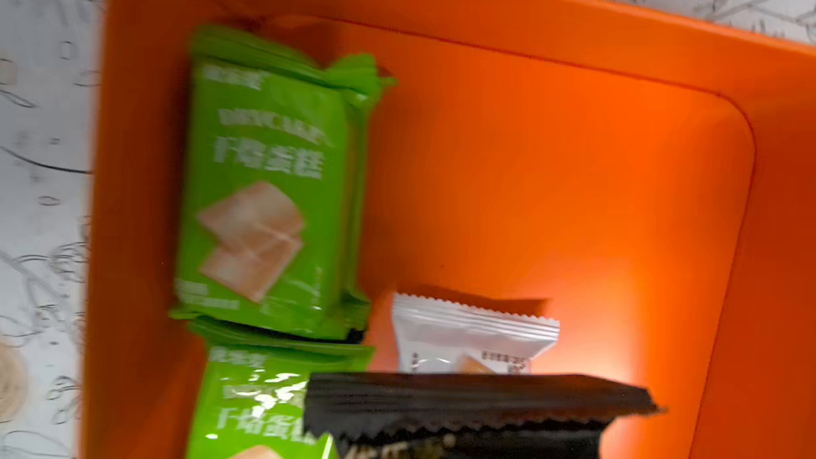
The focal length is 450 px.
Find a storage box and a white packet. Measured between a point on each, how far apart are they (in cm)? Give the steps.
Storage box: pixel (646, 168), depth: about 15.7 cm
White packet: pixel (453, 338), depth: about 14.9 cm
Gap in the image plane: about 8.7 cm
Depth gap = 15.7 - 14.9 = 0.8 cm
Distance = sqrt(gap in the image plane^2 + depth gap^2) = sqrt(8.7^2 + 0.8^2) = 8.7 cm
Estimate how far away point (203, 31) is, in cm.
12.2
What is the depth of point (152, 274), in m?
0.119
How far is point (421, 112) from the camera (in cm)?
15.2
